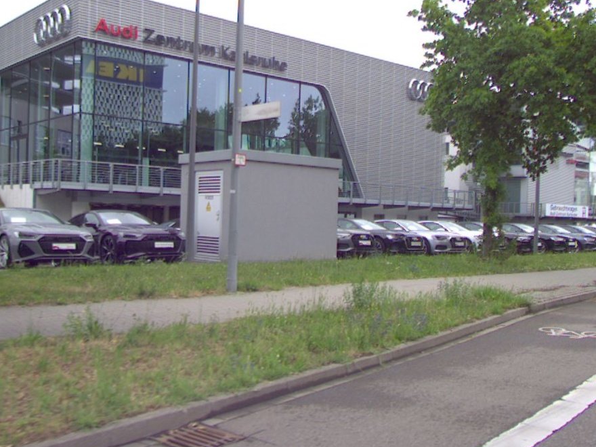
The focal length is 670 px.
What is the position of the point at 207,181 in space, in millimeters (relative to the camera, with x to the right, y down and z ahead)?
(-2382, -1072, 17430)

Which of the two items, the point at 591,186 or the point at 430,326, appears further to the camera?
the point at 591,186

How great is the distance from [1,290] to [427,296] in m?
6.63

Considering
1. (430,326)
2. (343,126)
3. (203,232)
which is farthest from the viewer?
(343,126)

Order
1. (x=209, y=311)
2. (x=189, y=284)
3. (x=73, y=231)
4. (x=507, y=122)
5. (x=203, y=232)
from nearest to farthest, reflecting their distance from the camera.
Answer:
(x=209, y=311), (x=189, y=284), (x=73, y=231), (x=203, y=232), (x=507, y=122)

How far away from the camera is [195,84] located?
1504 centimetres

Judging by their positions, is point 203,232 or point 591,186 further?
point 591,186

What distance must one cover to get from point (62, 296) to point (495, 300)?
22.2ft

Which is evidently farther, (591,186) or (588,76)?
(591,186)

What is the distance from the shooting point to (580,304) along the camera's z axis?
1315 cm

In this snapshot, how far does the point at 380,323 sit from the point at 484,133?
655 inches

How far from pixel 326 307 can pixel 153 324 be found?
9.31ft

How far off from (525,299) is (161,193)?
24.5 metres

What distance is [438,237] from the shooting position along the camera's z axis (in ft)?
77.3

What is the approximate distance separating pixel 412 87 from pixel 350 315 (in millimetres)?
40164

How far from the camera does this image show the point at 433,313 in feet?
31.9

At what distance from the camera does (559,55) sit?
18.8 meters

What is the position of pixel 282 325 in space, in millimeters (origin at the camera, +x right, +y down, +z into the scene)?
(-210, 1186, 8185)

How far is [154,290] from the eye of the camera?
10586 mm

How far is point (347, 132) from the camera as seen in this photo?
142 feet

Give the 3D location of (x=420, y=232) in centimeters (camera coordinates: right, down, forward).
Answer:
(407, 31, 2357)

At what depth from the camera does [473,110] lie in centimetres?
1833

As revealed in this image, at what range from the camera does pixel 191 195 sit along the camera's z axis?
1782cm
